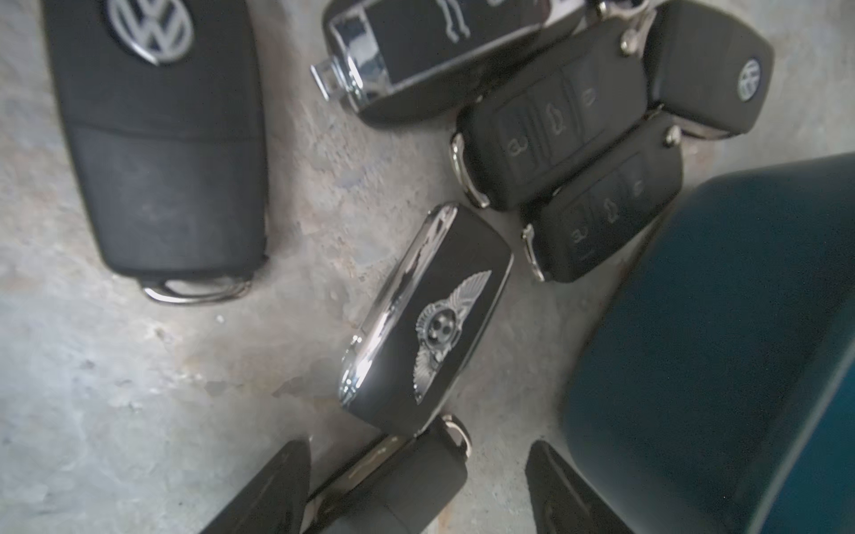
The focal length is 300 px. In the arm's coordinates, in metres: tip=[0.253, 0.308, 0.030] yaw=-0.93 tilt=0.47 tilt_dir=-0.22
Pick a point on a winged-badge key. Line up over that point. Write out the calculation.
Winged-badge key: pixel (430, 319)
Where the gripper would land: (418, 447)
Gap right in the picture ≈ 0.002 m
Gap up in the picture ≈ 0.041 m
Picture right, in the arm's axes = (cos(yaw), sin(yaw)) = (cos(-0.93), sin(-0.93)) = (0.598, -0.802)
Picture up, in the arm's axes = (-sin(yaw), cos(yaw)) = (0.802, 0.598)
Move = gap right × picture right + gap up × picture up = 0.002 × (0.598, -0.802) + 0.041 × (0.802, 0.598) = (0.034, 0.023) m
Goal = tip + move = (0.253, 0.308) + (0.034, 0.023) = (0.287, 0.331) m
Distance to move = √(0.034² + 0.023²) = 0.041 m
Lined up to begin with (within 0.02 m)? 0.041 ≥ 0.02, so no
